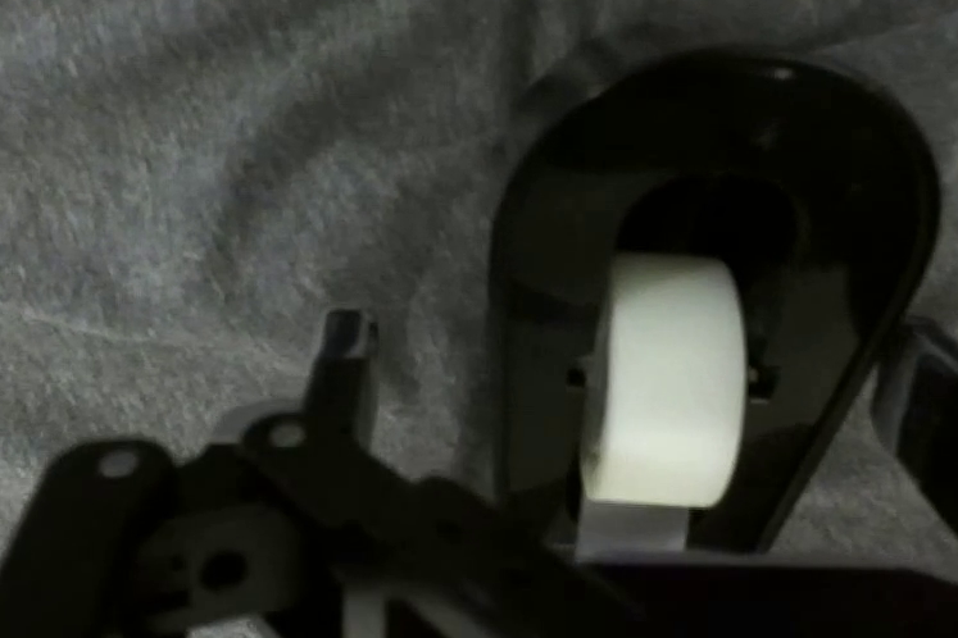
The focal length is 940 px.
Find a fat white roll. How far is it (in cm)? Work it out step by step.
Pixel: (671, 383)
Endpoints: (585, 401), (746, 417)
Apparent size = √((746 - 585)² + (417 - 401)²) = 162 px
Real size ≈ 2.4 cm
Depth = focal length · real size / apparent size = 940 · 2.4 / 162 = 13.9 cm
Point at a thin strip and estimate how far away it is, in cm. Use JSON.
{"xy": [635, 531], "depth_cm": 16.1}
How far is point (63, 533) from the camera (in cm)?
9.5
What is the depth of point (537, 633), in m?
0.076
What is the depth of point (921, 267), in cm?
13.3
